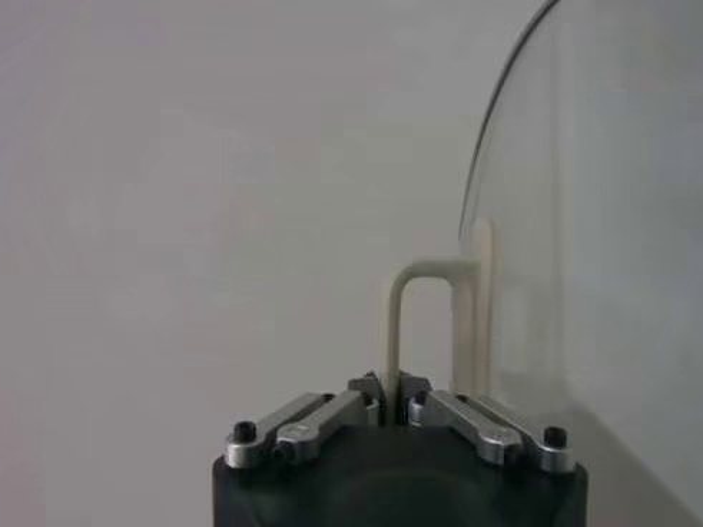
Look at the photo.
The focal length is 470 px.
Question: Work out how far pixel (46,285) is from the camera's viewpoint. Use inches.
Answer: 22.9 inches.

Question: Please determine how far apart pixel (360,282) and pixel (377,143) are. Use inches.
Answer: 6.5 inches.

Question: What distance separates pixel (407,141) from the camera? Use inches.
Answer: 21.5 inches.

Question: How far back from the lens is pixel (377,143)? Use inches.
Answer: 21.5 inches.

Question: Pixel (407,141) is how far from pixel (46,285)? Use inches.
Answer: 18.4 inches.

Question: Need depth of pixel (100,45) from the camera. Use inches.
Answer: 21.2 inches.

